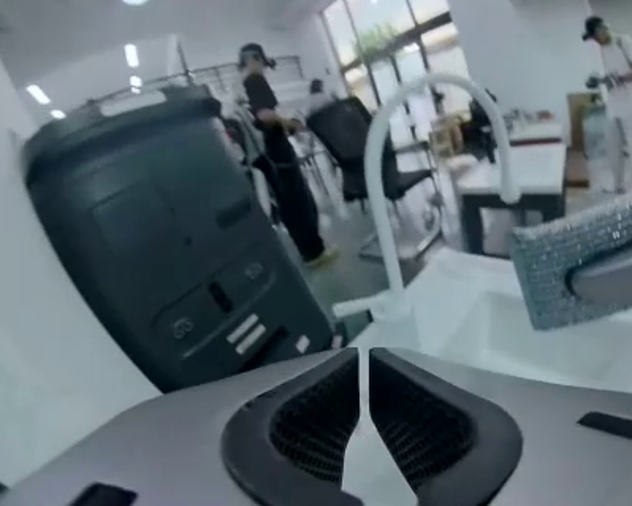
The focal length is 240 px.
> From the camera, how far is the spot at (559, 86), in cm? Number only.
184
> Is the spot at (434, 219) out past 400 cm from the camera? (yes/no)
no
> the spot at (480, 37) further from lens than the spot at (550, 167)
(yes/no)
yes
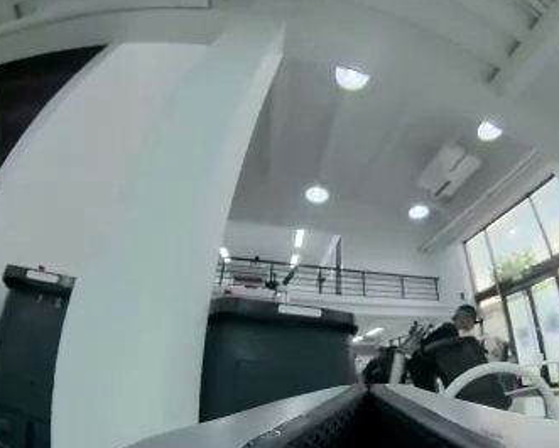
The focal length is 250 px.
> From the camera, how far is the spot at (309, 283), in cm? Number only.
582
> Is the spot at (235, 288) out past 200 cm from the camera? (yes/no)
yes
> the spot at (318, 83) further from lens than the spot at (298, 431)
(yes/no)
yes
